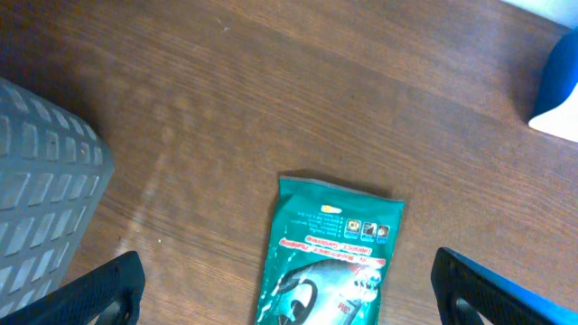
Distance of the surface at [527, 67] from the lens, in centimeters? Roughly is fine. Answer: roughly 37 centimeters
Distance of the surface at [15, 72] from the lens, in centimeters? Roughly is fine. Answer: roughly 33 centimeters
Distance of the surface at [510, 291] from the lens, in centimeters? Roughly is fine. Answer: roughly 7 centimeters
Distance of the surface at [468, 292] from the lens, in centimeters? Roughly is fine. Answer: roughly 8 centimeters
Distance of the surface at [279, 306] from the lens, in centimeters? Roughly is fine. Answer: roughly 31 centimeters
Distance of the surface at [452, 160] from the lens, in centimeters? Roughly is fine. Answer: roughly 35 centimeters
